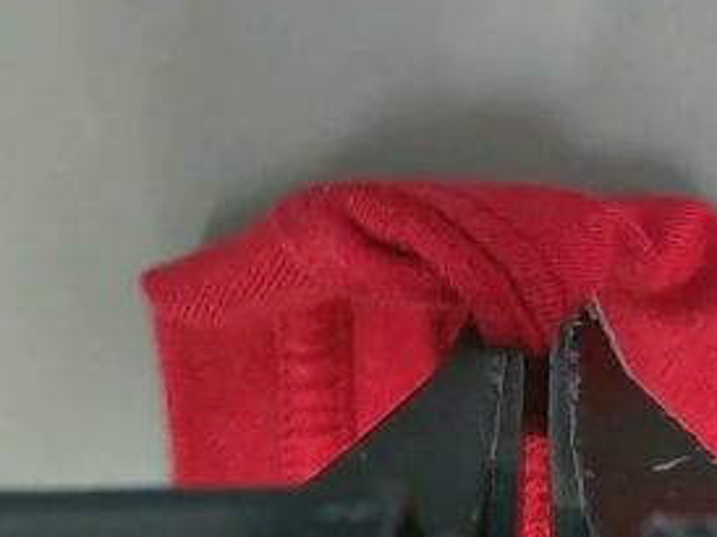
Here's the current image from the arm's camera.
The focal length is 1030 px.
Give me the range from the camera to point (48, 184). Answer in cm. Leave out the unit. 14.2
Give an estimate of the distance between point (142, 378) and point (338, 349). Answer in cm. Leave out the unit. 2.8
If I'm looking through this camera, how far away is point (142, 378)? Answer in cm. Leave out the unit. 15.3
